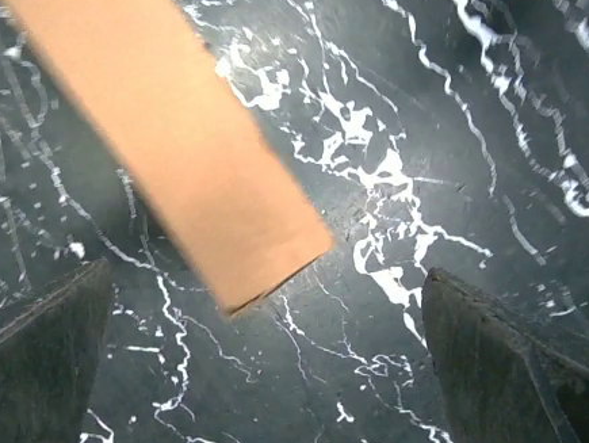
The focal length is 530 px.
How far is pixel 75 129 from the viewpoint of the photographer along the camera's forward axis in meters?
0.273

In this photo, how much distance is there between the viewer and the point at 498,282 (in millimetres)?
343

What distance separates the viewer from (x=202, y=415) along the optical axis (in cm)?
30.7

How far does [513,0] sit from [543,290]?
0.183m

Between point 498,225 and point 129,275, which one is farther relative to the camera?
point 498,225

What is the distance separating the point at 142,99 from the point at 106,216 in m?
0.117

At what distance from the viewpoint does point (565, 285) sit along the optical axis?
35.5 centimetres

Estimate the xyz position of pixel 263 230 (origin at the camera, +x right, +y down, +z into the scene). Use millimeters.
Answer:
(-12, 4, 199)

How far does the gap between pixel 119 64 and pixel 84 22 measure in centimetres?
1.8

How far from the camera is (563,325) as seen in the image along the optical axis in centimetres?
35.8

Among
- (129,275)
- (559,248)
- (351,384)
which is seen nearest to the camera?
(129,275)

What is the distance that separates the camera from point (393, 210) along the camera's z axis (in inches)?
12.61

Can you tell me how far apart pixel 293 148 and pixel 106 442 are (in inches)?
7.75

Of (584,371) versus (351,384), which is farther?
(351,384)

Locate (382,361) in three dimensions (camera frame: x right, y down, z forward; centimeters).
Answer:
(5.4, 8.5, 33.0)

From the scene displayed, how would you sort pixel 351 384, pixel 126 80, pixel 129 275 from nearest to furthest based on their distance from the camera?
1. pixel 126 80
2. pixel 129 275
3. pixel 351 384

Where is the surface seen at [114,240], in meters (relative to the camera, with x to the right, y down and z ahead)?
(-0.098, 0.010, 0.284)

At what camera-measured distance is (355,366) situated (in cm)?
32.6

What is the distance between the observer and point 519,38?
32.7 centimetres

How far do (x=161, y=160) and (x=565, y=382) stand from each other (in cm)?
14.7

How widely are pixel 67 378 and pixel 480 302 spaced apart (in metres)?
0.089

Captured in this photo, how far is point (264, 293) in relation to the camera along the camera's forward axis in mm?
209

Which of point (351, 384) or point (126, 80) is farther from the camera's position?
point (351, 384)
